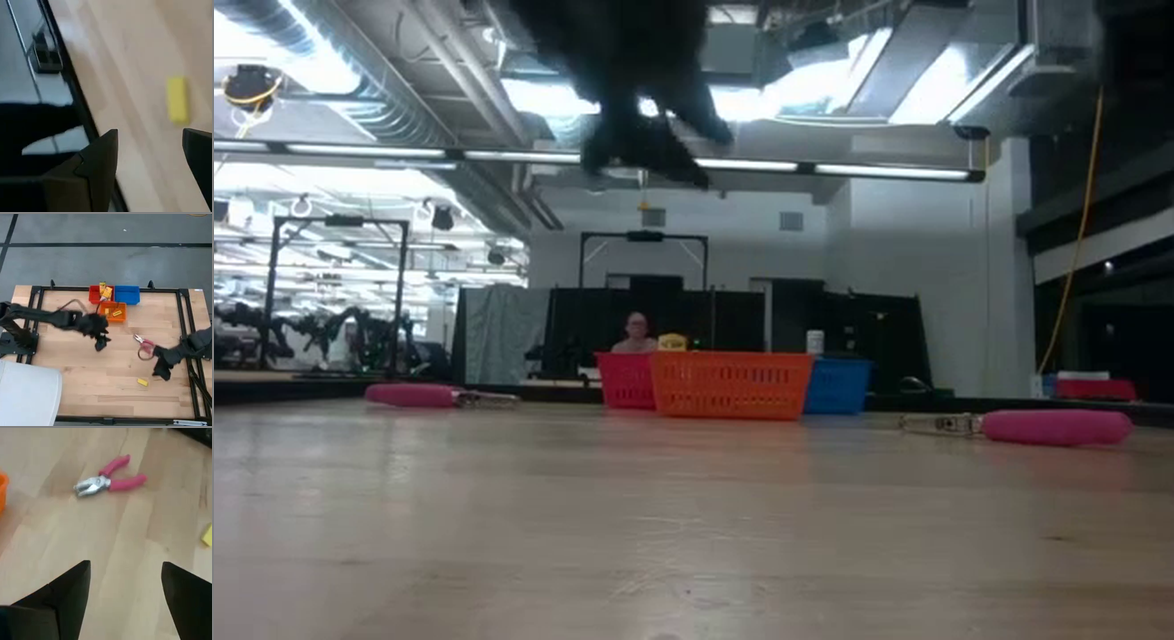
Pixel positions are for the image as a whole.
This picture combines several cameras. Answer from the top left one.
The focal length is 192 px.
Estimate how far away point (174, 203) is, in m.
0.236
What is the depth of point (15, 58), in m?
2.507
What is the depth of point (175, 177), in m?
0.233
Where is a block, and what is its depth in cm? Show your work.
Pixel: (177, 100)
Opposite edges: (176, 78), (179, 124)
Apparent size = √((179 − 176)² + (124 − 78)²) = 46 px
Actual size ≈ 5.4 cm
Depth = focal length × actual size / apparent size = 192 × 5.4 / 46 = 22.5 cm
